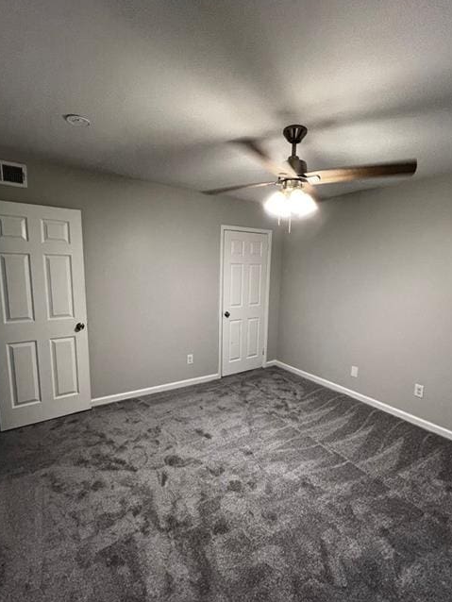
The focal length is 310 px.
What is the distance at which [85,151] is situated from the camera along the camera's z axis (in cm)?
250

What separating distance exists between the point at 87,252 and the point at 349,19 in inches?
108

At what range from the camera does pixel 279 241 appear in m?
4.49

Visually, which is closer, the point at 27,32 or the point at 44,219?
the point at 27,32

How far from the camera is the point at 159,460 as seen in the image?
2378 millimetres

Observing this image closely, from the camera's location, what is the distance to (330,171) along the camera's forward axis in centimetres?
178

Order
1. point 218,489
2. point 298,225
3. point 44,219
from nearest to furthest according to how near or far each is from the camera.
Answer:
point 218,489 → point 44,219 → point 298,225

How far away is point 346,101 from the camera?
5.38 ft

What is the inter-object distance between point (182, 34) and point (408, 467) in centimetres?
304

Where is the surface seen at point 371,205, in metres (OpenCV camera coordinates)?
(1.59, -1.04, 3.34)

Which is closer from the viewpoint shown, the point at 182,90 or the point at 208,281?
the point at 182,90

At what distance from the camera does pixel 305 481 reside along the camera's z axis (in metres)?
2.17

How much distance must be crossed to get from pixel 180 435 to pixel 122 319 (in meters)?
1.39

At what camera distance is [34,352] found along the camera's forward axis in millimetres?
2869

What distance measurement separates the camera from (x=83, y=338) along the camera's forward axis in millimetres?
3106

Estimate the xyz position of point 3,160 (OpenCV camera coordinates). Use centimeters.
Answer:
(-186, -116, 262)

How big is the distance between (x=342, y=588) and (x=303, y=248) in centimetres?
352

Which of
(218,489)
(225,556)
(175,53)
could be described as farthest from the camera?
(218,489)

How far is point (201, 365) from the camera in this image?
13.0 ft

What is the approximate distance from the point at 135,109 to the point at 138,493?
7.88 ft

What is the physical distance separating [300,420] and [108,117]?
2966 millimetres

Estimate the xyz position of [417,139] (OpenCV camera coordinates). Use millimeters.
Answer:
(1276, -1073, 2045)

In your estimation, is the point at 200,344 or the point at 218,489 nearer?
the point at 218,489
